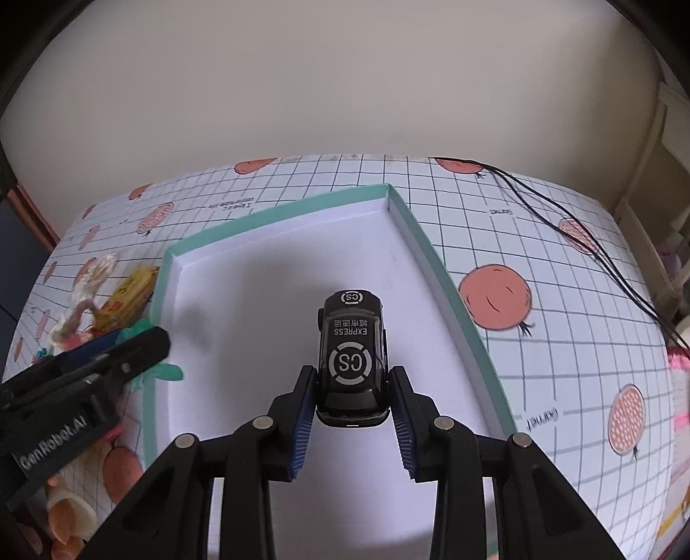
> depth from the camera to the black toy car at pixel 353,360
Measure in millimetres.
About 106 mm from the camera.
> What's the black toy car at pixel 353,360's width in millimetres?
About 29 mm, judging by the image.
